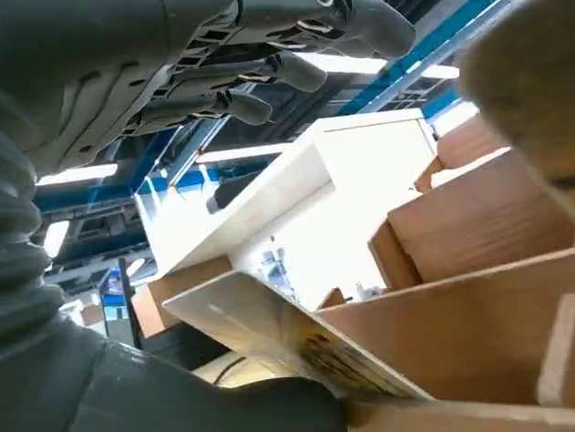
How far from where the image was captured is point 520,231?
135 millimetres

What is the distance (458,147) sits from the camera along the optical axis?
0.662 feet

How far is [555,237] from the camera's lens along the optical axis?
4.97 inches

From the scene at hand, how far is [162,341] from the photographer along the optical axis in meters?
0.893

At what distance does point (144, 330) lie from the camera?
994mm

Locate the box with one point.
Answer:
(492,225)

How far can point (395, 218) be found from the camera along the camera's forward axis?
17.7cm

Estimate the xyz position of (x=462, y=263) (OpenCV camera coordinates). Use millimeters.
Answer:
(74, 20, 158)

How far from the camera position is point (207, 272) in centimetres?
96.5

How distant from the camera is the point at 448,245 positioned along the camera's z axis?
160 millimetres
